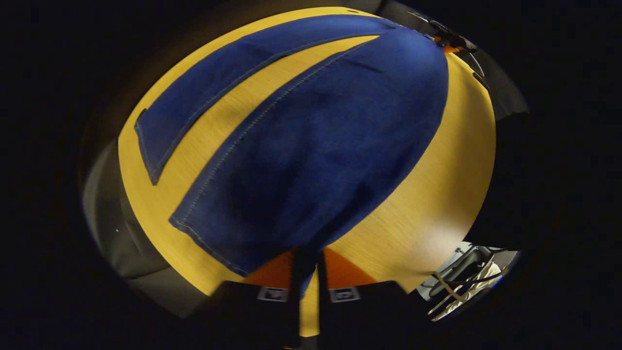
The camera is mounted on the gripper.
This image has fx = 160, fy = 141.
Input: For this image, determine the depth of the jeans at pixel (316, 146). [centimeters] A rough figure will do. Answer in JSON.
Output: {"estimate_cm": 14}
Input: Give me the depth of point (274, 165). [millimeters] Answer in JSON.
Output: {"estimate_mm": 141}
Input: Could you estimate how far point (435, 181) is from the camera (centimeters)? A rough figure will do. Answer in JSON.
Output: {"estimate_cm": 14}
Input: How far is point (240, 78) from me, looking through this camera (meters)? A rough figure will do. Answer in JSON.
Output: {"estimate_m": 0.14}
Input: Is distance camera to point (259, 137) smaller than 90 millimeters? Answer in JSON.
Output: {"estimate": false}
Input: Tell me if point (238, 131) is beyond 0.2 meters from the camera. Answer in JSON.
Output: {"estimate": false}
